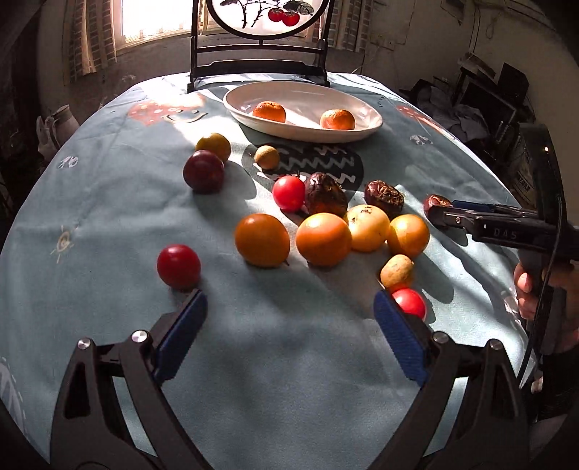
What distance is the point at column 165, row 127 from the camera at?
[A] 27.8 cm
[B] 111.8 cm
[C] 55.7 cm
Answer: [A]
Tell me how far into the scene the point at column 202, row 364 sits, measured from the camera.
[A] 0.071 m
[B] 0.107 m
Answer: [B]
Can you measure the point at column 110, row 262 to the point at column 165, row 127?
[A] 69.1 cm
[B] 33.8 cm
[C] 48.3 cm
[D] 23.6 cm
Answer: [D]
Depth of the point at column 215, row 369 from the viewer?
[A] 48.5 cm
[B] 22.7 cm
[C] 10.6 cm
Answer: [C]
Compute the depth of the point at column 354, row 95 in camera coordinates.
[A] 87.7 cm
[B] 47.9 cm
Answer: [B]
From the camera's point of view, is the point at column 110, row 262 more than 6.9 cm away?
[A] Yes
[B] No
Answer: [A]
